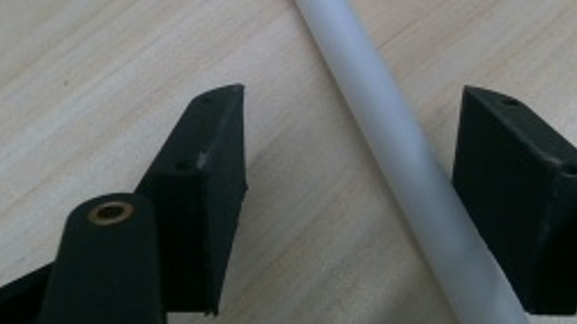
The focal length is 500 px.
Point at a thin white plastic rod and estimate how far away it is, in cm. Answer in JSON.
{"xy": [486, 304], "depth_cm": 8.3}
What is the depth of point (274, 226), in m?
0.105
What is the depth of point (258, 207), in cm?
10.7
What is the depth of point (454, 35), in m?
0.128
